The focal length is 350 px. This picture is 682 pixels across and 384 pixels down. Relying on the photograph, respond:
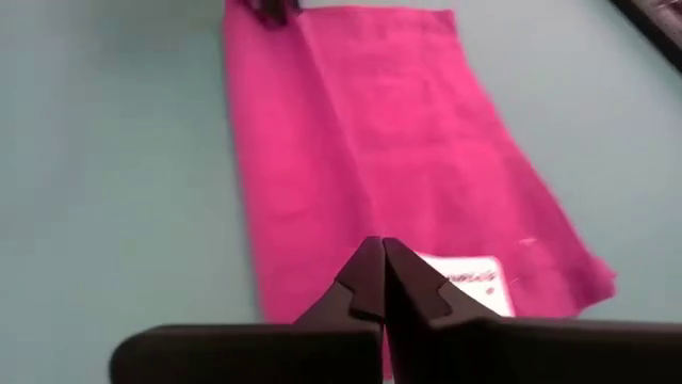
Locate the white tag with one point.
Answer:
(469,282)

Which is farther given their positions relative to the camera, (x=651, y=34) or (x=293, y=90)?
(x=651, y=34)

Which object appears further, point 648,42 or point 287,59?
point 648,42

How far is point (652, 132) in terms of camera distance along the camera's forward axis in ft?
1.035

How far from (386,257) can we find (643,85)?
416 millimetres

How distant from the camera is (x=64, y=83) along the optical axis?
0.671 ft

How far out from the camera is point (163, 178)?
0.190m

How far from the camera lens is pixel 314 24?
26.4cm

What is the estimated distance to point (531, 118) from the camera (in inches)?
11.36

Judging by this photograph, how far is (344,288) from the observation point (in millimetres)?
70

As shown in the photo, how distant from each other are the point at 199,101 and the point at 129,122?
42 millimetres

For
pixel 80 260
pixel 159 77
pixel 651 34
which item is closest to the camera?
pixel 80 260

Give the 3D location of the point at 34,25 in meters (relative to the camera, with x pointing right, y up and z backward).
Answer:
(-0.198, 0.108, -0.219)

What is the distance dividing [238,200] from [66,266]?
0.084 meters

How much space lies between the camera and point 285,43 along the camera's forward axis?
0.250 m

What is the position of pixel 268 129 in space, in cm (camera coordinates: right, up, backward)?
(-4.7, 4.0, -21.6)

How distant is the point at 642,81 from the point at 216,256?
17.33 inches

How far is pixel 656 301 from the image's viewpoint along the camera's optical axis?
0.716ft
